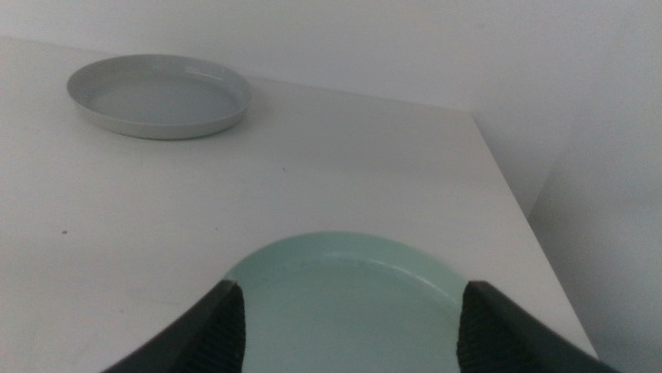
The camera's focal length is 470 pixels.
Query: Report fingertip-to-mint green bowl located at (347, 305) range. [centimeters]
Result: ~19.7 centimetres
